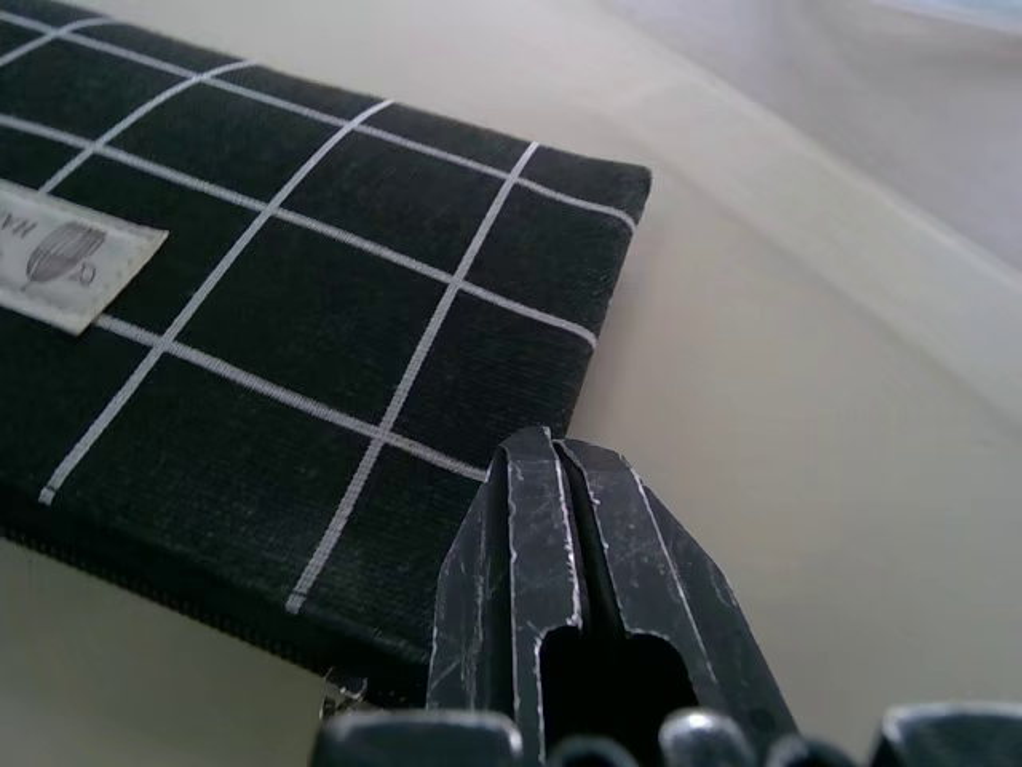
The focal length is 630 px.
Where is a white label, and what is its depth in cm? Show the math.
Position in the image: (69, 256)
Opposite edges: (47, 322), (83, 208)
Size in pixels = √((83 − 47)² + (322 − 208)²) = 120 px
Physical size ≈ 2.4 cm
Distance from the camera = focal length × physical size / size in pixels = 630 × 2.4 / 120 = 12.6 cm
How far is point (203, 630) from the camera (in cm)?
9.4
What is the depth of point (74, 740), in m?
0.086
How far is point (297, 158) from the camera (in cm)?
13.9
